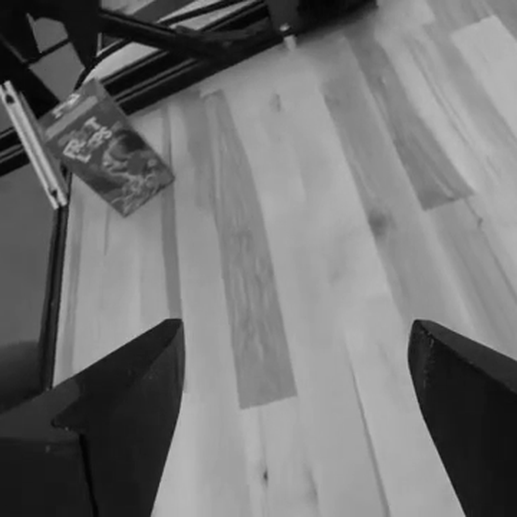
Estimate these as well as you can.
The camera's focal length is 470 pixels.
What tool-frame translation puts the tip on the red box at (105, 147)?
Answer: 15.3 centimeters to the left / 0.4 centimeters up / 35.2 centimeters forward.
